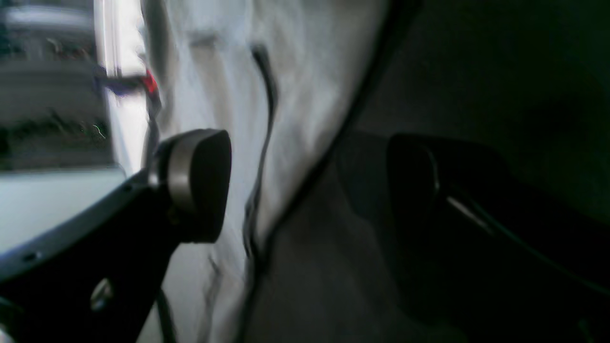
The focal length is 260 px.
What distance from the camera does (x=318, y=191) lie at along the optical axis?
6.18 inches

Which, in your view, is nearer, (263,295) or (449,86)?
(449,86)

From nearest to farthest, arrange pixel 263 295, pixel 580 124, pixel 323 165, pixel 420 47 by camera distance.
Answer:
pixel 580 124 → pixel 420 47 → pixel 323 165 → pixel 263 295

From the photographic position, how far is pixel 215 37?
23.0 cm

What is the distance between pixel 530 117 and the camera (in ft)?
0.258

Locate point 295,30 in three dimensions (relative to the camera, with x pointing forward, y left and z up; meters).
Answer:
(0.157, 0.006, 0.085)

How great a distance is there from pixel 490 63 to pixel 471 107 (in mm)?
15

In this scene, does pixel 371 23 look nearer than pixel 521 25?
No

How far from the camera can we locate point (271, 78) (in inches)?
7.00

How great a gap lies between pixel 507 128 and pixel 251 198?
0.576 ft

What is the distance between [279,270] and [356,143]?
12.1cm

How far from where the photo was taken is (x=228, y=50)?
218mm

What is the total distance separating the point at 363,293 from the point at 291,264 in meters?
0.063

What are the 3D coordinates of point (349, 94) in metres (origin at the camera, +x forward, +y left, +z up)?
(0.131, -0.022, 0.039)

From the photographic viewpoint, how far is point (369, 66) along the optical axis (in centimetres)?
12.1

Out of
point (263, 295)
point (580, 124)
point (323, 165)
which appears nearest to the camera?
point (580, 124)

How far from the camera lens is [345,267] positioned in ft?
0.477

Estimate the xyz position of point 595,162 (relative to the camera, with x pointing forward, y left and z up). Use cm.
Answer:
(6.9, -7.8, 0.2)

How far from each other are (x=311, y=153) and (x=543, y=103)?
10.4 cm

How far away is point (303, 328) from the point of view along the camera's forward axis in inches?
7.14

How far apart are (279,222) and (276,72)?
0.345 ft

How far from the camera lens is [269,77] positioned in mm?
180

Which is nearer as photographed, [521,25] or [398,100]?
[521,25]
